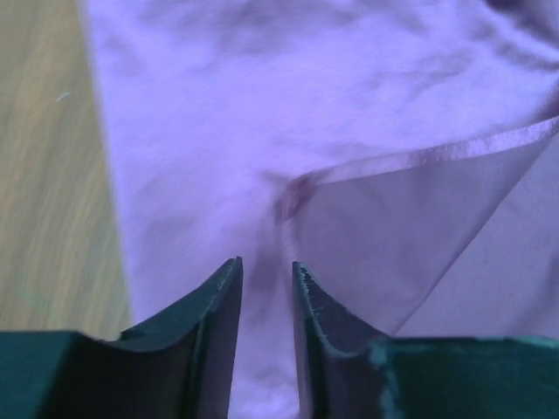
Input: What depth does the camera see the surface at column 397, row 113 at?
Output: 176 mm.
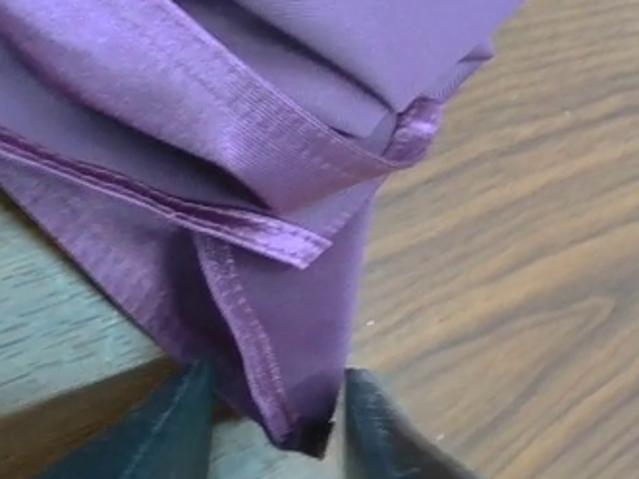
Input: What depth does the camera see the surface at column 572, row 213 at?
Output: 228 mm.
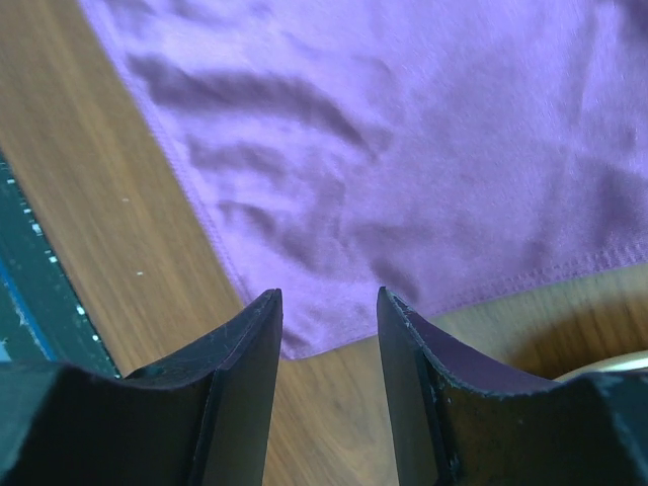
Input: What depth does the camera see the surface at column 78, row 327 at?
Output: 300 mm.
